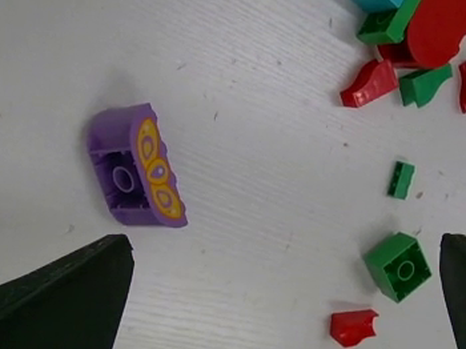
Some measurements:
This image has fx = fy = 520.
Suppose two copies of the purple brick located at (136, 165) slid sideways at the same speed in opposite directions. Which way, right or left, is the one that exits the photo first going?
Left.
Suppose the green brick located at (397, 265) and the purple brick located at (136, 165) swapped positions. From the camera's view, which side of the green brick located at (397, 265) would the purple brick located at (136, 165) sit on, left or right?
Right.
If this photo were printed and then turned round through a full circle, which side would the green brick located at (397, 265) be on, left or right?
Right.
